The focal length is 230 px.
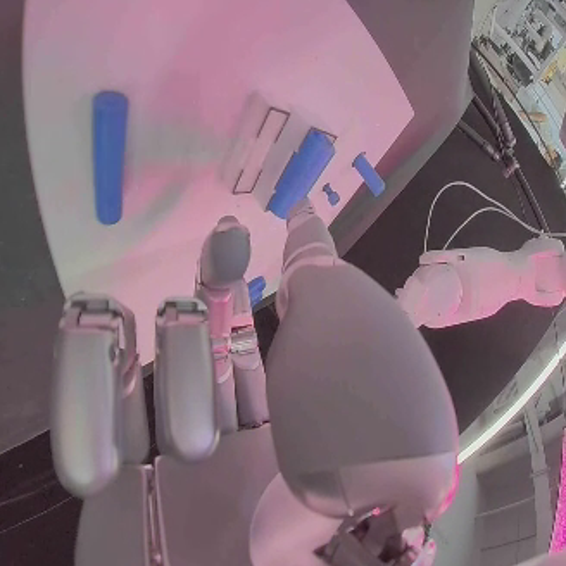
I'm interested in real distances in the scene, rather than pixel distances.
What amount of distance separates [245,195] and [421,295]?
31.8cm

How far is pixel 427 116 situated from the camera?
32.2 centimetres

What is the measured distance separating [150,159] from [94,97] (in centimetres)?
4.2

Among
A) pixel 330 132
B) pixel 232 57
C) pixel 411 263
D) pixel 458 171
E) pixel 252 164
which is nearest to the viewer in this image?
pixel 232 57

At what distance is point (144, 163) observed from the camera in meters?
0.101

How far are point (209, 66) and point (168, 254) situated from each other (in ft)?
0.388

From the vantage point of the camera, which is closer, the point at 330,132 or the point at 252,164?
the point at 252,164

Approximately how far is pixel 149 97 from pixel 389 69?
0.669 feet

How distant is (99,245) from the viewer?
0.373ft

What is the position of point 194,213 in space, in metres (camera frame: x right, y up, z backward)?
(-0.064, 0.041, -0.158)

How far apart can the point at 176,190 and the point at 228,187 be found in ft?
0.126

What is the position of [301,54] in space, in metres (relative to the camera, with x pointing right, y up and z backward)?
(0.011, 0.107, -0.112)

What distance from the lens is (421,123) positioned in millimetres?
330

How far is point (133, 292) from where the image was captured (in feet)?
0.557

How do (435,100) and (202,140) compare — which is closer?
(202,140)

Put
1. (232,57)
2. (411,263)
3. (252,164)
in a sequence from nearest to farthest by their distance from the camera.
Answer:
(232,57) < (252,164) < (411,263)

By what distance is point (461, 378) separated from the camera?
35.81 inches

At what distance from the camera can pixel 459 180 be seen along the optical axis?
0.590 metres

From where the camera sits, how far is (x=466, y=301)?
0.336m

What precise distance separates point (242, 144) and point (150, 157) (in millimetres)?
56

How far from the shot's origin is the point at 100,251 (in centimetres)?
11.7

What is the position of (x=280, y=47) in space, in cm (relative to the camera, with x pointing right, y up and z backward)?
(0.0, 10.2, -10.1)

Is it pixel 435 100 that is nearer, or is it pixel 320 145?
pixel 320 145
